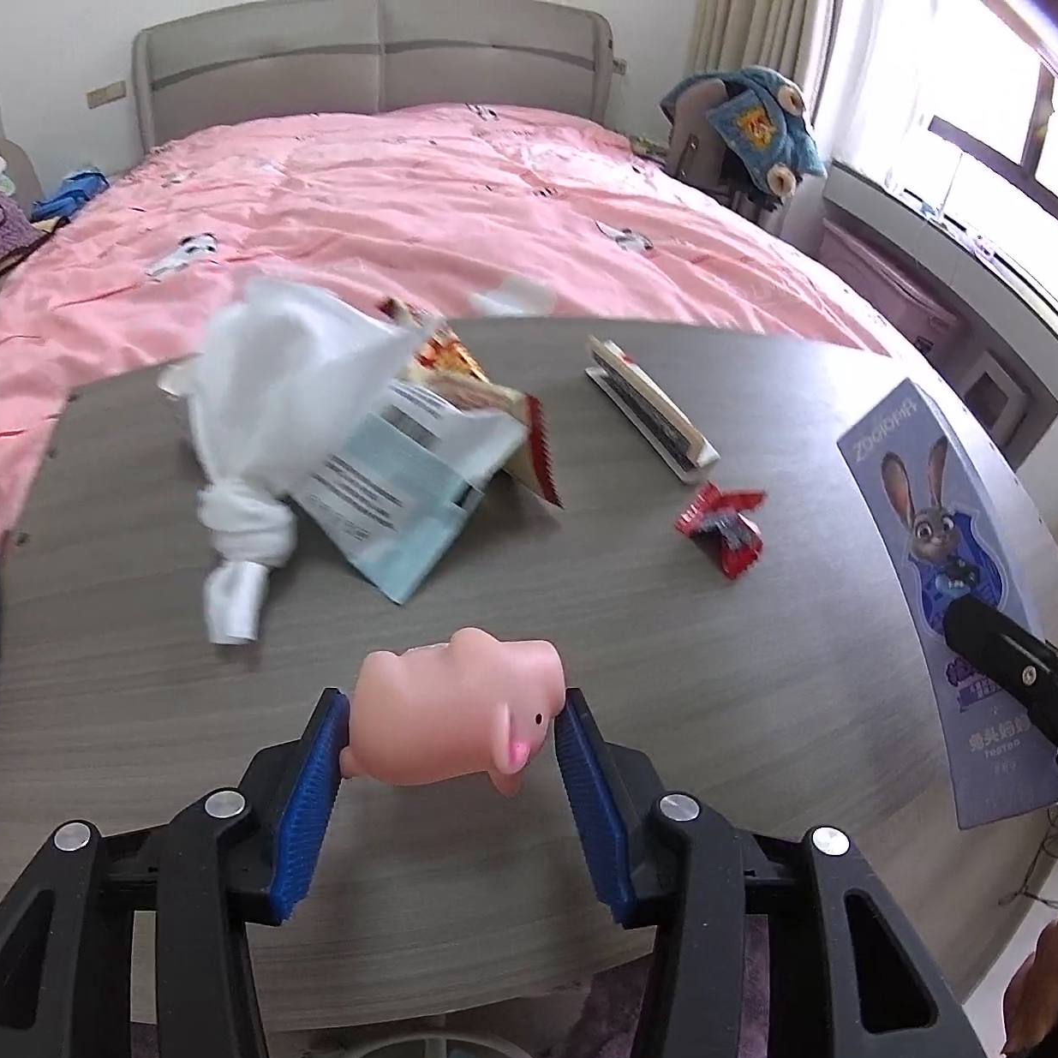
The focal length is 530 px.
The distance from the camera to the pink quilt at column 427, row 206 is 560 millimetres.
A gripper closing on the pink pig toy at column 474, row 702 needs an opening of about 40 millimetres.
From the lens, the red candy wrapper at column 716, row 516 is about 189 millimetres away.
